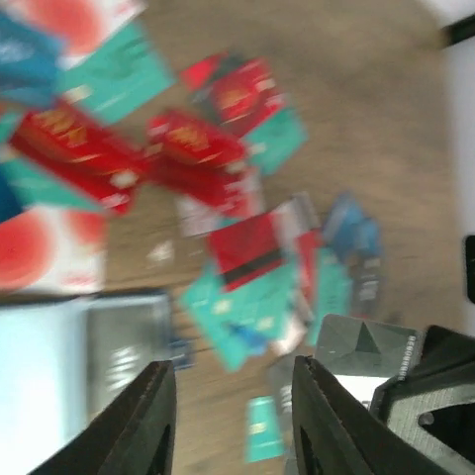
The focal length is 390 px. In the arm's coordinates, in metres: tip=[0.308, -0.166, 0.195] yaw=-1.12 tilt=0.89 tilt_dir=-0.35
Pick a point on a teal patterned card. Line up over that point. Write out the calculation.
Teal patterned card: at (126, 73)
Where the gripper would land: (43, 333)
Gap right in the picture ≈ 0.051 m
Gap up in the picture ≈ 0.183 m
Picture right, in the arm's axes = (cos(yaw), sin(yaw)) = (cos(-1.12), sin(-1.12)) = (0.436, -0.900)
Picture up, in the arm's axes = (-sin(yaw), cos(yaw)) = (0.900, 0.436)
Move = gap right × picture right + gap up × picture up = 0.051 × (0.436, -0.900) + 0.183 × (0.900, 0.436) = (0.187, 0.034) m
Goal = tip + move = (0.308, -0.166) + (0.187, 0.034) = (0.495, -0.132) m
Length of the move = √(0.187² + 0.034²) = 0.190 m
Lined up already (within 0.02 m)? 0.190 ≥ 0.02, so no
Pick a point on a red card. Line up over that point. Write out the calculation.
Red card: at (244, 247)
Where the gripper would land: (43, 333)
Gap right in the picture ≈ 0.171 m
Gap up in the picture ≈ 0.062 m
Picture right, in the arm's axes = (cos(yaw), sin(yaw)) = (cos(-1.12), sin(-1.12)) = (0.436, -0.900)
Picture up, in the arm's axes = (-sin(yaw), cos(yaw)) = (0.900, 0.436)
Move = gap right × picture right + gap up × picture up = 0.171 × (0.436, -0.900) + 0.062 × (0.900, 0.436) = (0.130, -0.127) m
Goal = tip + move = (0.308, -0.166) + (0.130, -0.127) = (0.438, -0.293) m
Length of the move = √(0.130² + (-0.127)²) = 0.182 m
Lined up already (within 0.02 m)? 0.182 ≥ 0.02, so no
